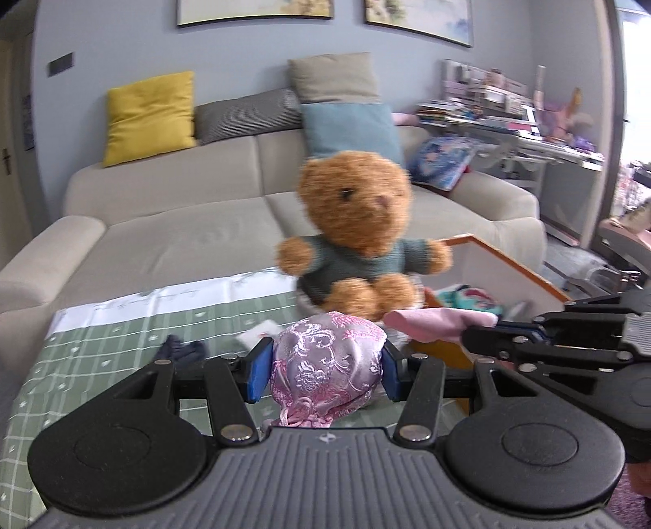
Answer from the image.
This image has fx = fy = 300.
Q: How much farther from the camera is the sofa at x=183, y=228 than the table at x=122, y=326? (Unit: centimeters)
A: 38.8 cm
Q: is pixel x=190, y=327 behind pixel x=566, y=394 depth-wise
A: Yep
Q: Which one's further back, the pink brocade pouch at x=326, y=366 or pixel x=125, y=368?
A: Pixel x=125, y=368
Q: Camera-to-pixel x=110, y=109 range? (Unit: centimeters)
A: 97.4 cm
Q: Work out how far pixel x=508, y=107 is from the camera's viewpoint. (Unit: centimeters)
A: 141.0 cm
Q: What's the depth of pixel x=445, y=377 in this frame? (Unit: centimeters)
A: 9.1 cm
